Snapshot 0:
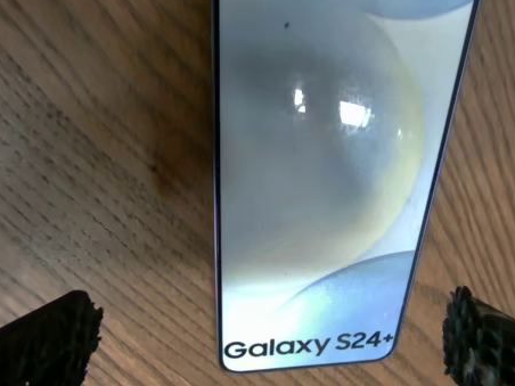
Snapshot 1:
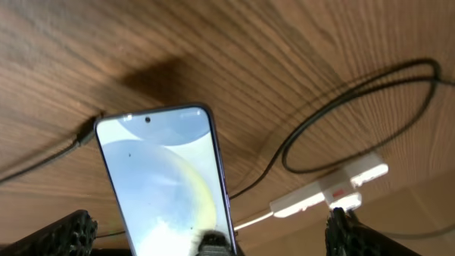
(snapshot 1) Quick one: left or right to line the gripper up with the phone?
Left

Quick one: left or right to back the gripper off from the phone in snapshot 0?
Left

